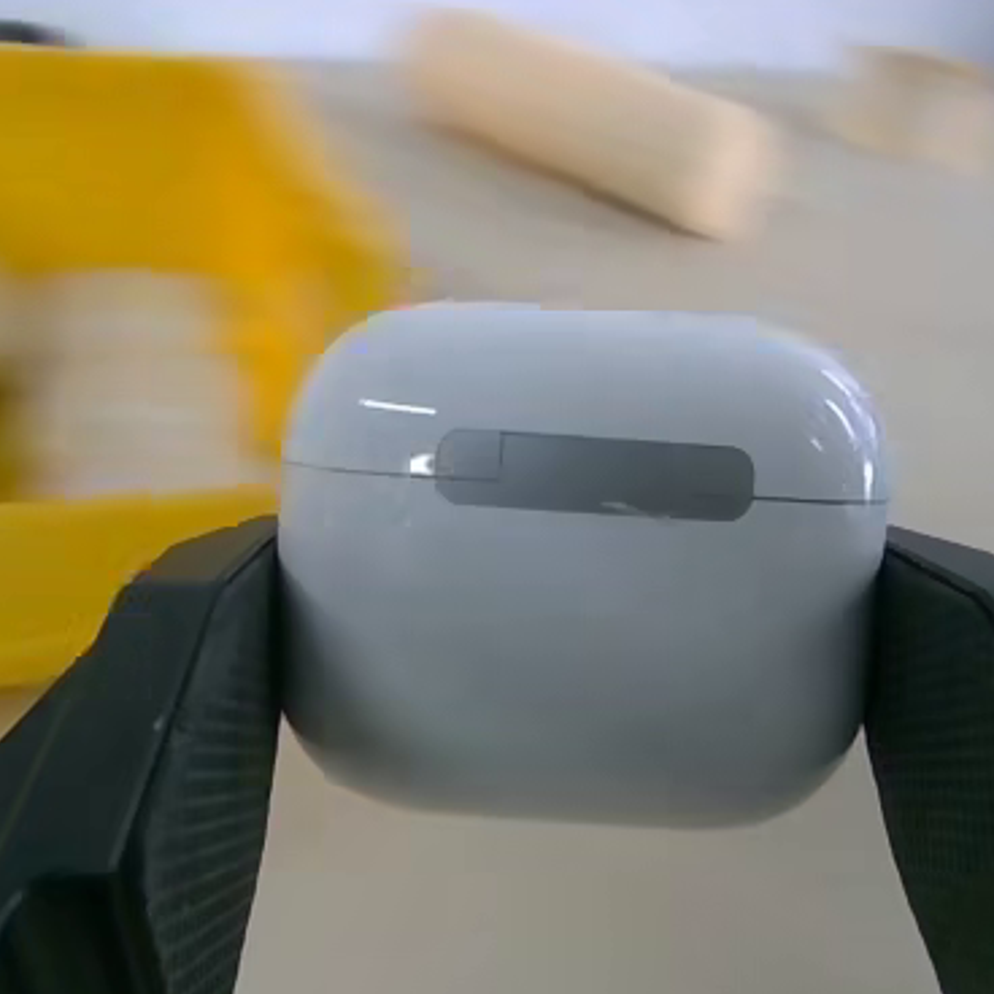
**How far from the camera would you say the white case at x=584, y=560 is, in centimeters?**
It's about 8.6 cm away.

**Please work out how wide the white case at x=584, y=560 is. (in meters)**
Somewhere near 0.049 m.

